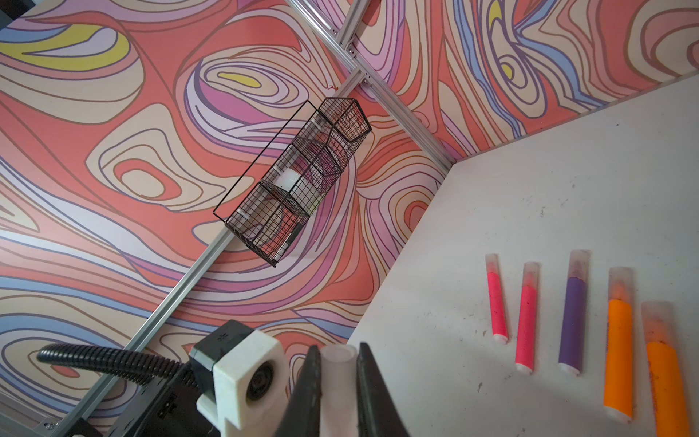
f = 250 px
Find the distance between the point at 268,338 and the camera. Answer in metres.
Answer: Depth: 0.138 metres.
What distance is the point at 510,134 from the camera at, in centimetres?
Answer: Its depth is about 58.5 centimetres.
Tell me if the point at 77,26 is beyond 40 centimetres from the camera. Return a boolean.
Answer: True
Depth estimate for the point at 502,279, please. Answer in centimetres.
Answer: About 35.8 centimetres.
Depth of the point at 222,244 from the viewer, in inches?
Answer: About 21.9 inches from the camera.
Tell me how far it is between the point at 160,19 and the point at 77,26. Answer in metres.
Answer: roughly 0.160 metres
